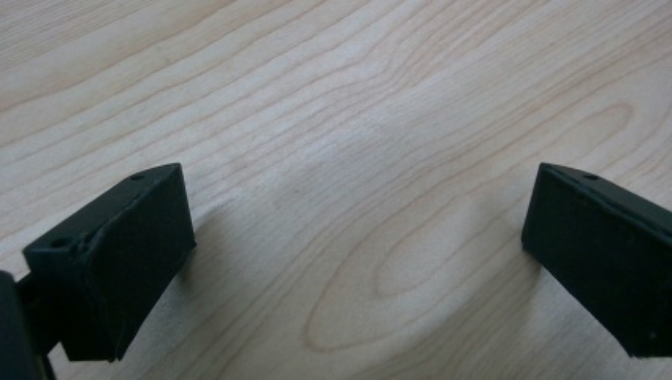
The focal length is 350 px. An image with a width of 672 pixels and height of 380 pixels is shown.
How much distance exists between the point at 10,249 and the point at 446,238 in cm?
12.2

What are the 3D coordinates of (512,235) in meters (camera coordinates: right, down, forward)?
(0.050, 0.013, 0.098)

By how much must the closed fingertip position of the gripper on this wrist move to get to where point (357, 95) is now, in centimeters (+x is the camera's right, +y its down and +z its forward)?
(0.2, -2.7, 0.7)

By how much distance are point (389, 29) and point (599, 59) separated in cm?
7.6

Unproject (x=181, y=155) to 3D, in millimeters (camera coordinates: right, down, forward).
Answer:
(-48, -11, 106)

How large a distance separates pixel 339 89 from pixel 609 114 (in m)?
0.090

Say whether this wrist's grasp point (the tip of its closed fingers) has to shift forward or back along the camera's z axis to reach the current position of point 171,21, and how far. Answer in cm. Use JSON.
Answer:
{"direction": "forward", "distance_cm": 1.8}

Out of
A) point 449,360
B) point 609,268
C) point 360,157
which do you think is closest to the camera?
point 609,268

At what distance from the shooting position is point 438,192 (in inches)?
4.04

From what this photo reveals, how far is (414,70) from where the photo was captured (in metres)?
0.119

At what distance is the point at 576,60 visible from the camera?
4.76 inches

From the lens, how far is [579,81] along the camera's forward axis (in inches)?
4.63

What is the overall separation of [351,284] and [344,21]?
0.094 m

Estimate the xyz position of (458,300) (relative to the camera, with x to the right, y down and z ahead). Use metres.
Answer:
(0.033, 0.029, 0.091)

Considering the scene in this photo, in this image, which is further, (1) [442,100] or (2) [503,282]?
(1) [442,100]

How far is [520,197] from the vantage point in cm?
10.2

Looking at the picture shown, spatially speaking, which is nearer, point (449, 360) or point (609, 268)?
point (609, 268)

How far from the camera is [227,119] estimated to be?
0.111 meters

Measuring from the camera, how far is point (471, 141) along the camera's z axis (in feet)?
0.357

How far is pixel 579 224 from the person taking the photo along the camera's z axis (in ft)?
0.231

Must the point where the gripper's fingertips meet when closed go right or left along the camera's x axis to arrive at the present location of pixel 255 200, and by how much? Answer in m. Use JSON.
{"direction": "left", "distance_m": 0.028}

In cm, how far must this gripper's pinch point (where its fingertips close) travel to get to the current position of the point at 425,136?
2.7

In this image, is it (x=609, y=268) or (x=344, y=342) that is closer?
(x=609, y=268)

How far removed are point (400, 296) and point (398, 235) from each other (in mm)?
17

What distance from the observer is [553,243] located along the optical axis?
78 millimetres

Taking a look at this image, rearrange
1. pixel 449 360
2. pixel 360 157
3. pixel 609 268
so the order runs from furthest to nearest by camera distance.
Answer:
pixel 360 157
pixel 449 360
pixel 609 268
